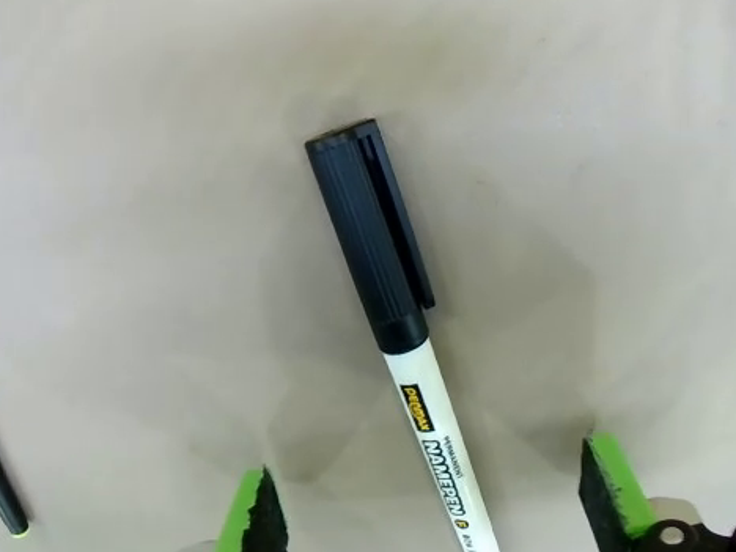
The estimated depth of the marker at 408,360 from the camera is 130 millimeters.
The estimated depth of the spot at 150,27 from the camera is 115 millimeters.
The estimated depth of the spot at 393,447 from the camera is 150 millimeters.
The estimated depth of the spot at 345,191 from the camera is 116 millimeters.
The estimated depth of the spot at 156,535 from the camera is 174 millimeters.
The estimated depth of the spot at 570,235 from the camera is 124 millimeters.
